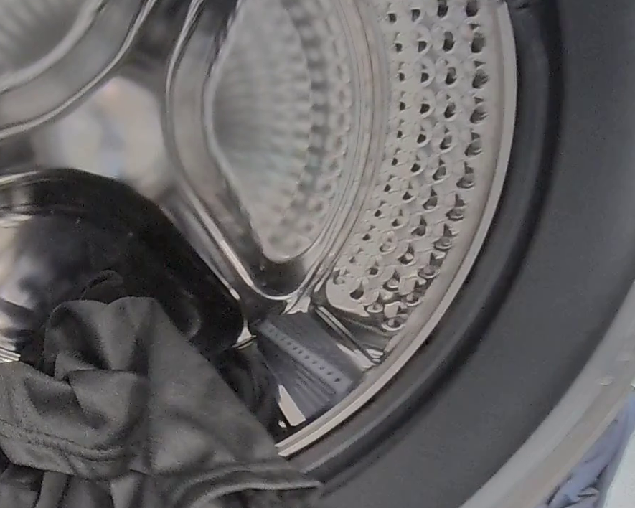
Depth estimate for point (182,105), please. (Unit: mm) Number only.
273
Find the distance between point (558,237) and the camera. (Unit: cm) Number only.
14.0
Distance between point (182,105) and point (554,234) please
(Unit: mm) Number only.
256
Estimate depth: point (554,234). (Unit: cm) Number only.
14.2
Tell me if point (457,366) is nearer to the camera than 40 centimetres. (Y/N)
Y
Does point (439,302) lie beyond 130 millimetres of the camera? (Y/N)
Y
